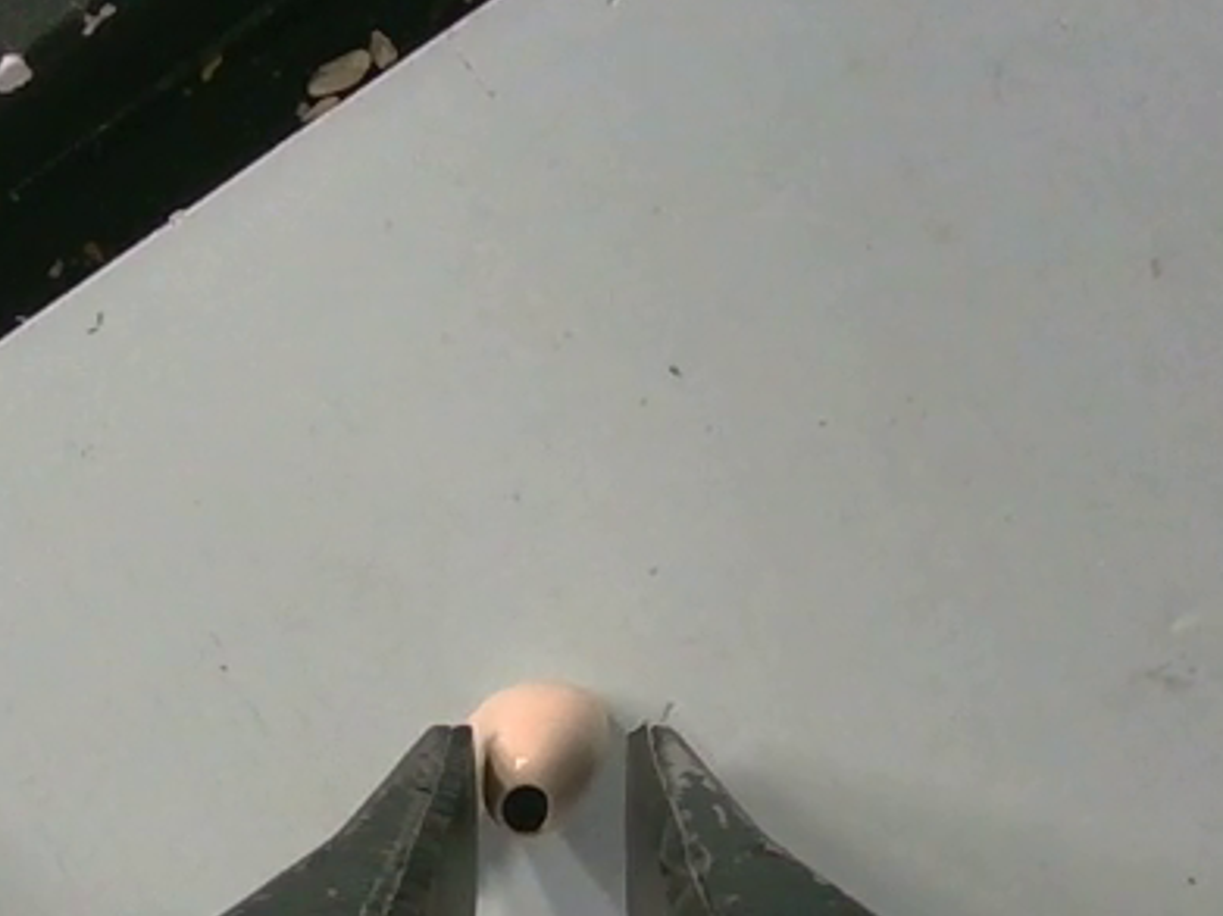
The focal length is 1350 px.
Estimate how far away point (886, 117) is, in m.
0.139
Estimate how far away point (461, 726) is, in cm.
16.0
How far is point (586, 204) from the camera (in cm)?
14.6
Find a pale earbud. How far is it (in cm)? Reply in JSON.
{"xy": [545, 729], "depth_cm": 15.1}
